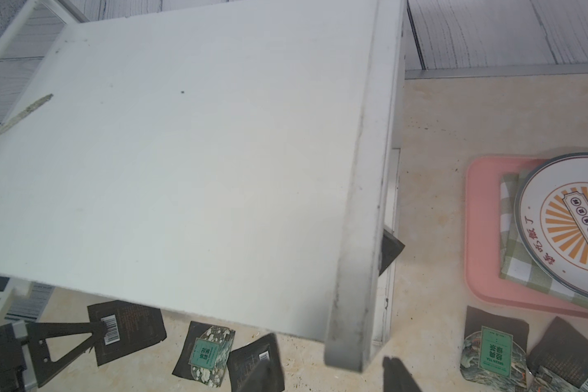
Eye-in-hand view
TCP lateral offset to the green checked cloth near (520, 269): Right by 256 mm
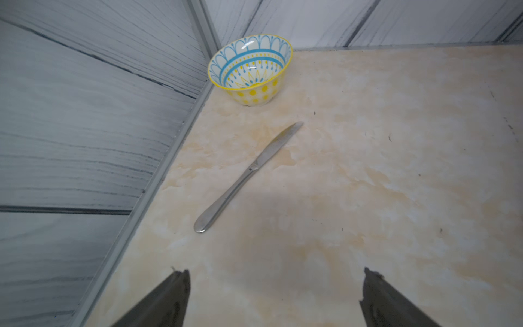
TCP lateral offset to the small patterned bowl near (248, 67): Left by 34 mm
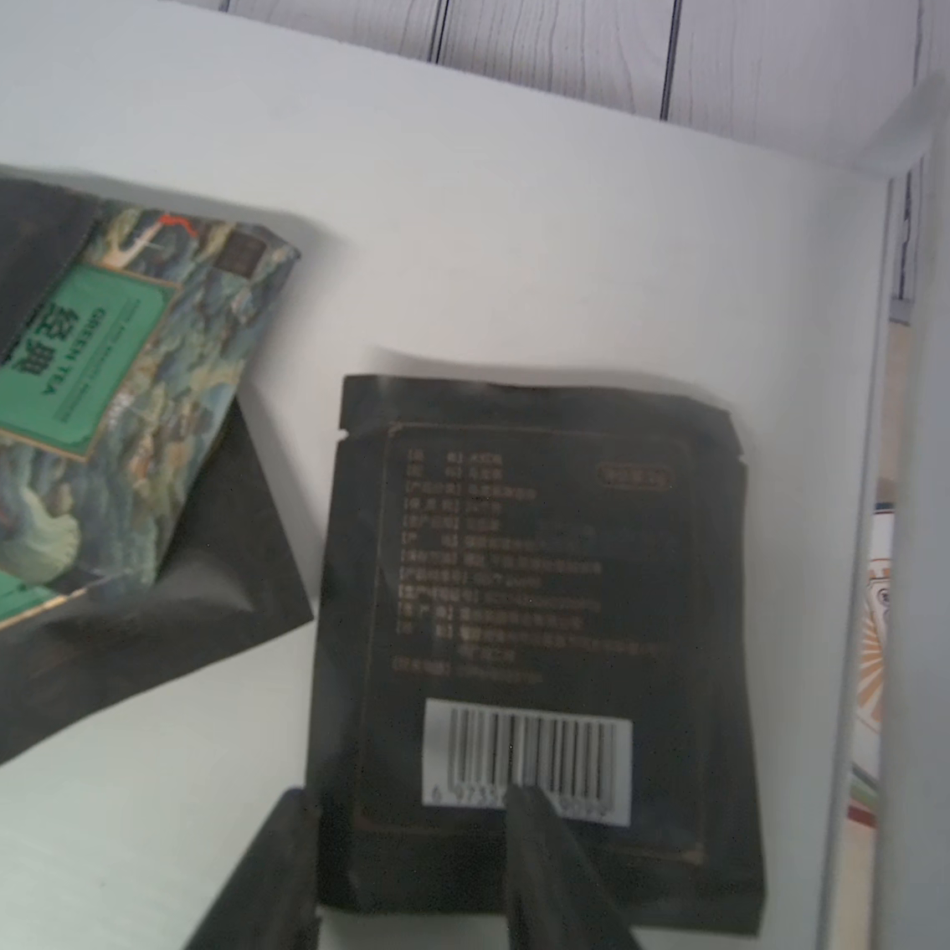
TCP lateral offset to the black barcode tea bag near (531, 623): Right by 19 mm
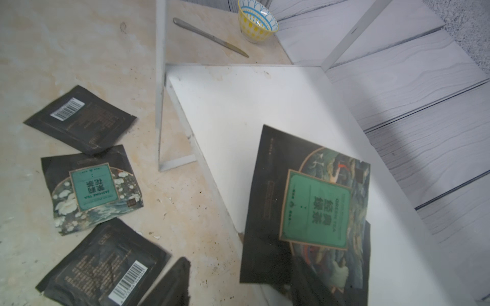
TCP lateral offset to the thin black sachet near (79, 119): Left by 217 mm
